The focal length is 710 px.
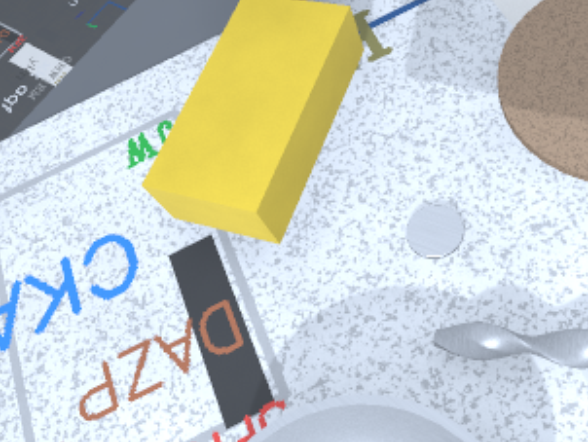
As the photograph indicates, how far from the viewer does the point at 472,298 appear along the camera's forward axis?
0.232 metres

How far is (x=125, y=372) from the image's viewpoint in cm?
26.1

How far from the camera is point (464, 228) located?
245 mm

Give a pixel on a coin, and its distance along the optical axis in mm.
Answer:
[435, 232], 246 mm

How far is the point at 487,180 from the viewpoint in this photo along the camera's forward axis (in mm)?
251

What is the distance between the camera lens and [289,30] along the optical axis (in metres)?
0.279

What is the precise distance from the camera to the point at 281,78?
0.269m

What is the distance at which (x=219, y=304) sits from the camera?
262 millimetres

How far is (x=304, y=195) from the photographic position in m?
0.272

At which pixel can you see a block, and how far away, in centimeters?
(257,117), 26.3 centimeters
